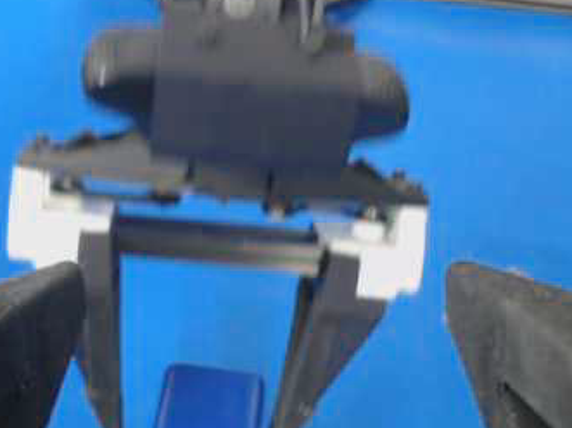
Identify whichever of the surface at column 337, row 233 and the surface at column 564, row 230 lies farther from the camera. Tell me briefly. Answer: That would be the surface at column 564, row 230.
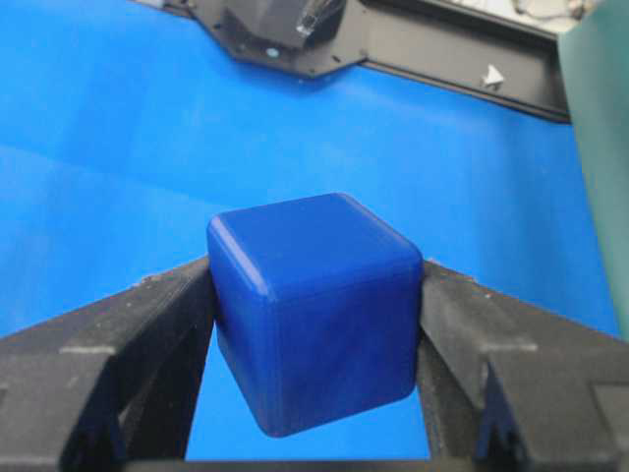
Identify whichever of the surface at column 299, row 452 and the surface at column 408, row 146 lies farther from the camera. Tell me briefly. Answer: That would be the surface at column 408, row 146.
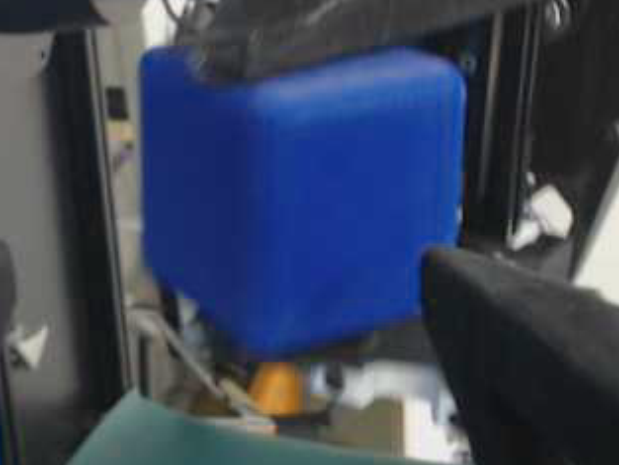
Identify whichever of the surface at column 28, row 109 and the surface at column 453, row 99 lies farther from the camera. Tell me briefly. Answer: That would be the surface at column 28, row 109.
